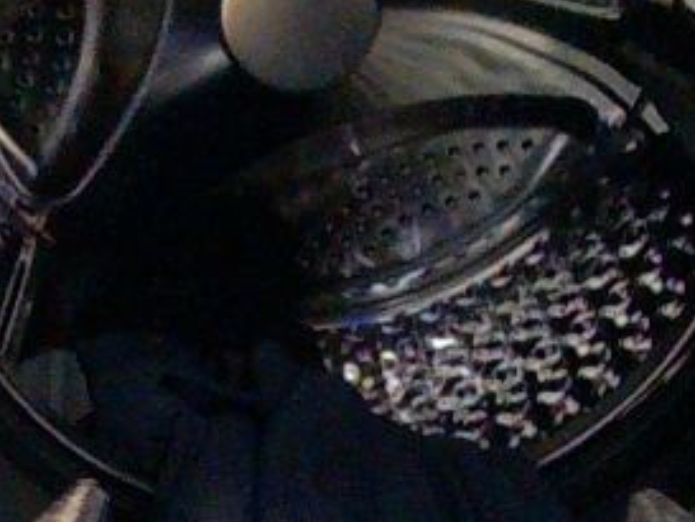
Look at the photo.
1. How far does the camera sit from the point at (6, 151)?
Depth: 0.749 metres.
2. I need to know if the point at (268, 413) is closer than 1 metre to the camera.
yep
